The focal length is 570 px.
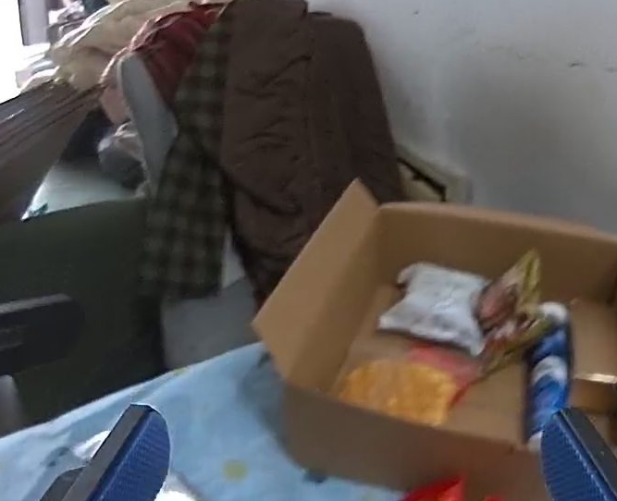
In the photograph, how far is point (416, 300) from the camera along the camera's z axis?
1.520 ft

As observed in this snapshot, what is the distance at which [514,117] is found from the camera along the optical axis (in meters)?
0.88

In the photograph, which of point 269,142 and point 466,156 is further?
point 466,156

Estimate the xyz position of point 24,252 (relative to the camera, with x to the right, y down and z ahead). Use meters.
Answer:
(-0.559, 0.003, 1.023)

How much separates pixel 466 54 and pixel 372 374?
74.4 centimetres

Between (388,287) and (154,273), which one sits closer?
(388,287)

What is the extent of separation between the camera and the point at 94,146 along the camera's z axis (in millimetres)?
1806

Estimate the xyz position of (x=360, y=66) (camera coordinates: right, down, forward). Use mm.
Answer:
(90, -334, 991)

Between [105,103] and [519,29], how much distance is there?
4.372 ft

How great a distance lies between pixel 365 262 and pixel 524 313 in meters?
0.15

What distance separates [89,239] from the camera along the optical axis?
106.3cm

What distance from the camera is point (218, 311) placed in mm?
937

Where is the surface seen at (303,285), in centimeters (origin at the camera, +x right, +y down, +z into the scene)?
(-0.3, 2.4, 39.3)

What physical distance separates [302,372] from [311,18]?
80.3 cm

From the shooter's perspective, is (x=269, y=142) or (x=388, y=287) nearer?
(x=388, y=287)

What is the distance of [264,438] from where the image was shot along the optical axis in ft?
1.31

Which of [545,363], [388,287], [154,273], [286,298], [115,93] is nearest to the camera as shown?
[286,298]

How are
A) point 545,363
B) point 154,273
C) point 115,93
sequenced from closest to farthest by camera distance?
point 545,363, point 154,273, point 115,93

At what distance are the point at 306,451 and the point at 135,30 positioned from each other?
179.8 centimetres

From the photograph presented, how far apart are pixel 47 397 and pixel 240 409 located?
0.96m

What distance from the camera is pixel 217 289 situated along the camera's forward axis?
37.00 inches

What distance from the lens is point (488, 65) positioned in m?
0.91

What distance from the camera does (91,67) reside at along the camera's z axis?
179.4 centimetres
